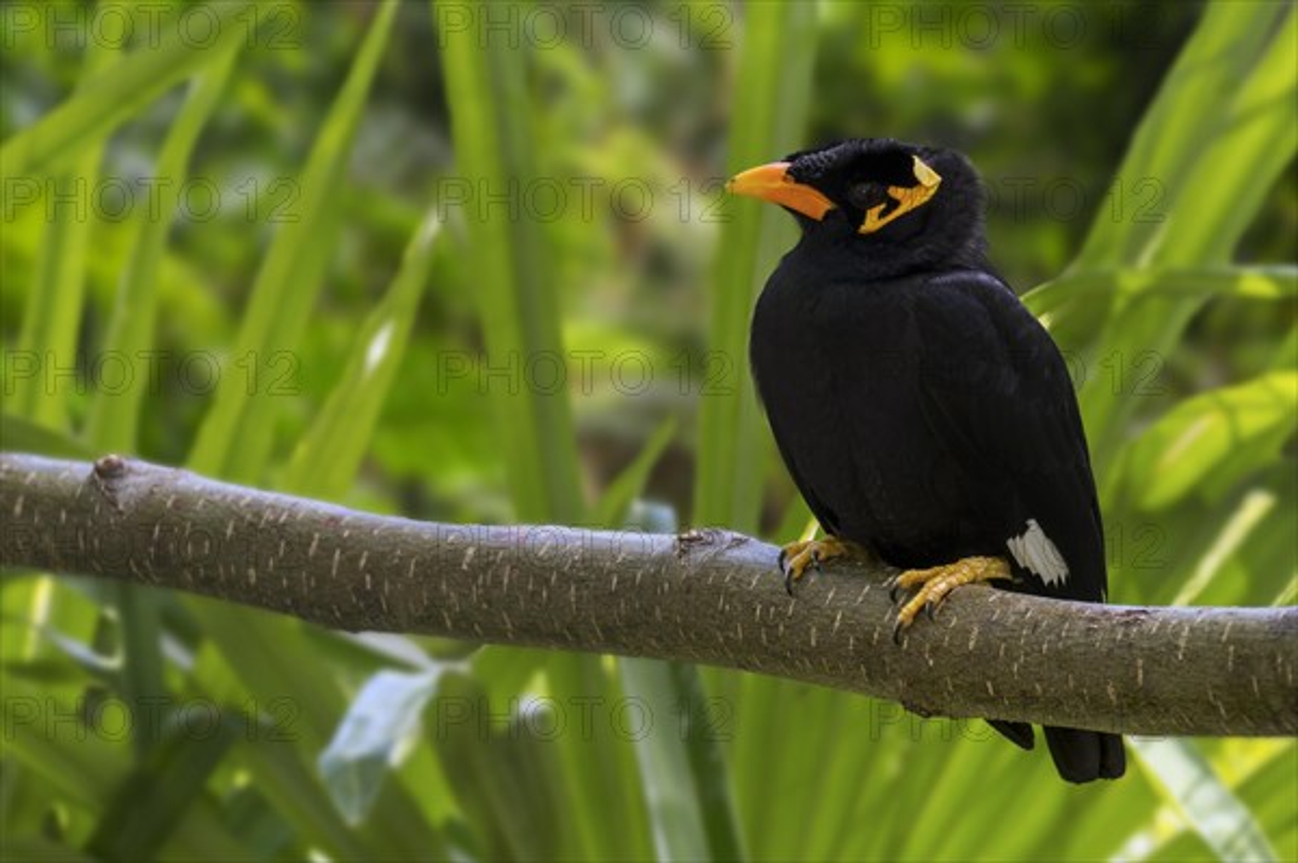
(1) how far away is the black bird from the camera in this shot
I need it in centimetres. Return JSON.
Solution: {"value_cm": 102.0}
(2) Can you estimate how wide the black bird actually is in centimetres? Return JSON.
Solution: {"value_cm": 10.7}
